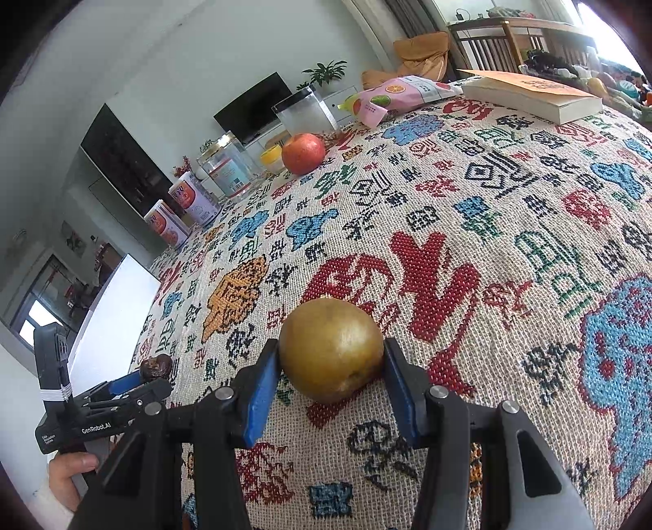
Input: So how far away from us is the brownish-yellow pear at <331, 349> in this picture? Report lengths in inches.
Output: 3.9 in.
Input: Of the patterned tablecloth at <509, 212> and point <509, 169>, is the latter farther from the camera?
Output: Yep.
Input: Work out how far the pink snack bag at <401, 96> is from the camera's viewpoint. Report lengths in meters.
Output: 0.311 m.
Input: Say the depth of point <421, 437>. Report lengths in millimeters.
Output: 60 mm.
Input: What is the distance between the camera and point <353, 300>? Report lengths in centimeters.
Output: 16.0 cm.
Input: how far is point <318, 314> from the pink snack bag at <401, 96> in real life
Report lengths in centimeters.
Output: 39.1 cm.
